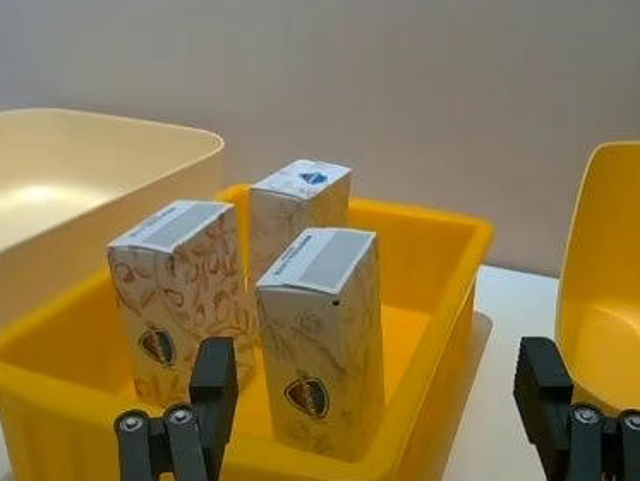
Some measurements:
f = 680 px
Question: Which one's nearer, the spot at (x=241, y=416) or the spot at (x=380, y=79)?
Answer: The spot at (x=241, y=416), I think.

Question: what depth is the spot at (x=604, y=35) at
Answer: The spot at (x=604, y=35) sits about 0.429 m away.

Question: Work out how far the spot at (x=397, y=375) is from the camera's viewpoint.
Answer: Depth: 0.384 m.

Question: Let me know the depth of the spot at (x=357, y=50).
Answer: About 0.500 m.

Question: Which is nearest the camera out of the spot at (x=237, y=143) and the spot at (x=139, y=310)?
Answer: The spot at (x=139, y=310) is in front.

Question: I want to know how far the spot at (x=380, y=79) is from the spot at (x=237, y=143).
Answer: Around 0.142 m, point to point.

